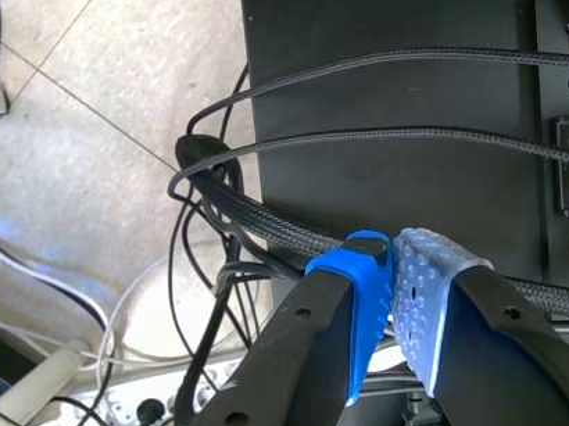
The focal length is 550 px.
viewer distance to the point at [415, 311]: 11.3 cm
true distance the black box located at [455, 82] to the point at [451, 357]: 23.6 cm
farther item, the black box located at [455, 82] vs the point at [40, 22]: the point at [40, 22]
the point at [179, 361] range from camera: 80.9 cm
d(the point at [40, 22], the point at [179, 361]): 50.2 cm
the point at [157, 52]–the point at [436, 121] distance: 57.0 cm
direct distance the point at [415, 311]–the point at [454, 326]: 1.8 cm
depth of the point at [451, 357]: 9.7 cm
